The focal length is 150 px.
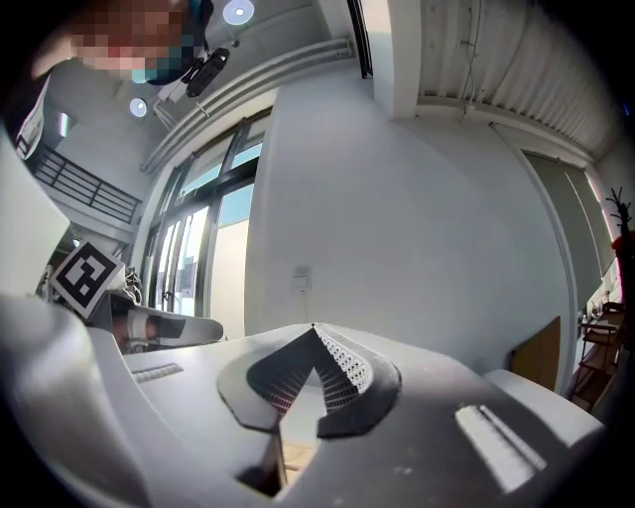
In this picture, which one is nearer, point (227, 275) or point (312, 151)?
point (312, 151)

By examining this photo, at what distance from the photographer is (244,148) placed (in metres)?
1.870

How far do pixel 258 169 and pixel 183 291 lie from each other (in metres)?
1.688

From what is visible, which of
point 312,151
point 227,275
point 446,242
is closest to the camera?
point 446,242

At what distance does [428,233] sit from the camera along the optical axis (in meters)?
0.632

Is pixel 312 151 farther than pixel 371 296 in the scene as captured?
Yes

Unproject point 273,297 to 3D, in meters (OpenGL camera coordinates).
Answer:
(-0.236, -0.255, -0.787)

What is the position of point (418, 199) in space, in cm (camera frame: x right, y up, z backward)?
(54.5, 27.4, -68.7)

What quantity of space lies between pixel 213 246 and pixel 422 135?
218.2 centimetres

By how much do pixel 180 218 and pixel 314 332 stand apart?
9.333 feet

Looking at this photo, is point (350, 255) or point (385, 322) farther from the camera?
point (350, 255)

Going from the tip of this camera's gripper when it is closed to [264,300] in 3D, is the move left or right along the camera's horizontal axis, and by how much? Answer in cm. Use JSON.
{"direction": "left", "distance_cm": 28.6}

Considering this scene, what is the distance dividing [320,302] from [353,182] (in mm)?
696

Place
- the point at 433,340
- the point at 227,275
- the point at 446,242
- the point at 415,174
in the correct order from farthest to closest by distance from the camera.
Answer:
the point at 227,275
the point at 415,174
the point at 446,242
the point at 433,340

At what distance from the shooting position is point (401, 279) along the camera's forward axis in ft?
2.036

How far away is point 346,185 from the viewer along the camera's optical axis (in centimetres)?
83.2

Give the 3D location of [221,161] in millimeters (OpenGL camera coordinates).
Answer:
(-1502, 1430, -1937)

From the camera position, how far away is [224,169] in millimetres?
1721

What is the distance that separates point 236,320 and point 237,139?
2.640 meters

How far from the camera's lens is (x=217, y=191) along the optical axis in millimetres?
1666

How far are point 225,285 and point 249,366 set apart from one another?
4.971ft

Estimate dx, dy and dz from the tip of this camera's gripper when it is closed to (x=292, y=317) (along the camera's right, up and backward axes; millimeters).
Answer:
(-116, -291, -618)

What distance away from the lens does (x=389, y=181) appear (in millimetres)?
761

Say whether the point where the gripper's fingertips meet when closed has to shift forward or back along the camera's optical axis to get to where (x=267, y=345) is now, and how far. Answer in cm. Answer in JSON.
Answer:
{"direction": "back", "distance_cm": 3.3}

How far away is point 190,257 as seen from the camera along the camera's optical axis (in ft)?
5.060

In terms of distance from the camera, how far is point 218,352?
58 millimetres

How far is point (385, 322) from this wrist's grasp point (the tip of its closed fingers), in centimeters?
63.2
